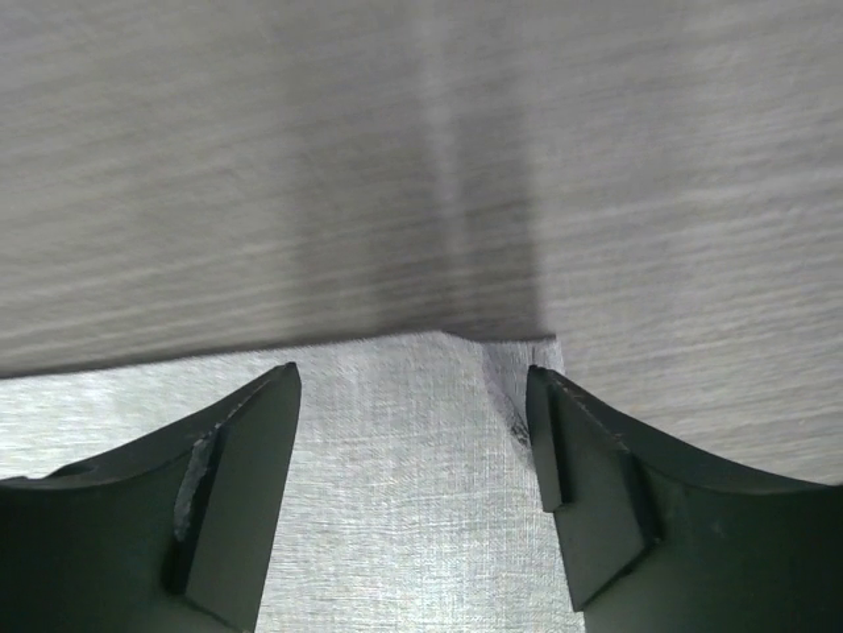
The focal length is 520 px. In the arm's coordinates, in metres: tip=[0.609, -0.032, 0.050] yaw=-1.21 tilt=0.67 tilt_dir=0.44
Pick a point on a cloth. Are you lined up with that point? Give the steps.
Cloth: at (414, 526)
Going straight down, the gripper lands at: (420, 352)
Error right in the picture: about -0.002 m
Error up in the picture: about -0.067 m
Picture right, in the arm's axes = (cos(yaw), sin(yaw)) = (cos(-1.21), sin(-1.21)) = (0.353, -0.936)
Picture up, in the arm's axes = (-sin(yaw), cos(yaw)) = (0.936, 0.353)
Move = error right * picture right + error up * picture up = -0.002 * (0.353, -0.936) + (-0.067) * (0.936, 0.353) = (-0.063, -0.022) m
Goal = tip + move = (0.609, -0.032) + (-0.063, -0.022) = (0.546, -0.054) m
Distance to move = sqrt((-0.063)^2 + (-0.022)^2) = 0.067 m
Lined up (within 0.02 m)? 0.067 >= 0.02, so no
